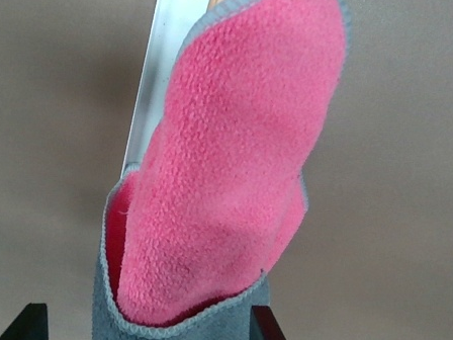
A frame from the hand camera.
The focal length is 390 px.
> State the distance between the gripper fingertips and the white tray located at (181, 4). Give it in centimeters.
It's 18.1 cm.
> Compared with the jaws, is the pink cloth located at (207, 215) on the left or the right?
Confirmed: right.
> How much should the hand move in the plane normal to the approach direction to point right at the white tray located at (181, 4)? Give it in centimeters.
It's 1.5 cm to the right and 15.6 cm up in the gripper's frame.
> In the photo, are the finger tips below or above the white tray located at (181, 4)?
The finger tips appear below the white tray located at (181, 4) in the photo.
